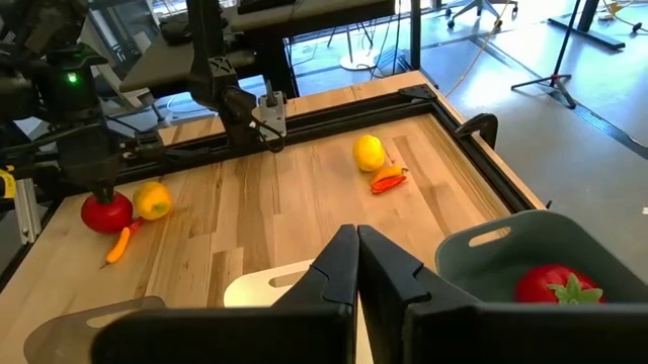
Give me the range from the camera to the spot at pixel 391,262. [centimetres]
7.6 centimetres
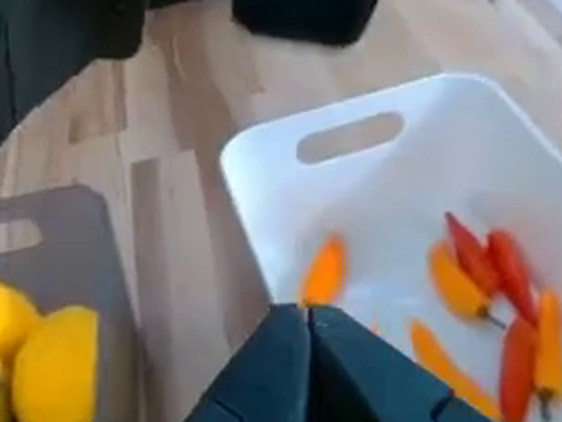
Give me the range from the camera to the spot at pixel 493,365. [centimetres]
32.6 centimetres
